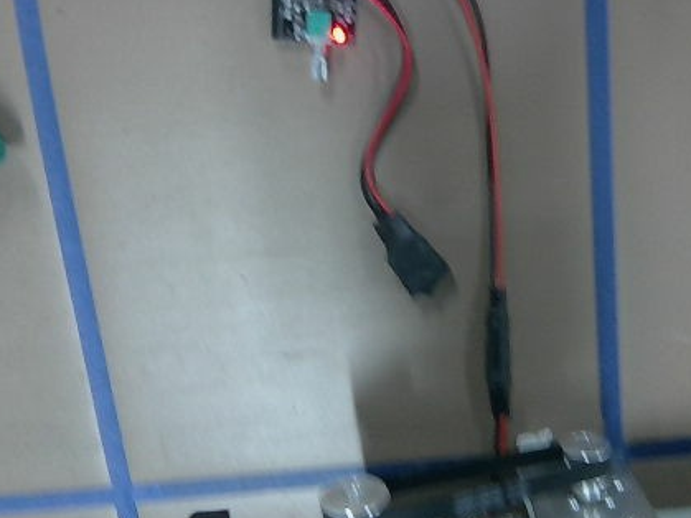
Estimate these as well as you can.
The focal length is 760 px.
Report the depth value at pixel (190, 386).
Answer:
367mm
In this picture, how far from the camera is pixel (657, 33)?
Answer:
317mm
Guess how far pixel (244, 286) is from the lens.
Answer:
354mm
Pixel (281, 193) — depth?
Answer:
343mm
Measure how far pixel (536, 12) and pixel (244, 286) are from each other.
Answer:
176mm
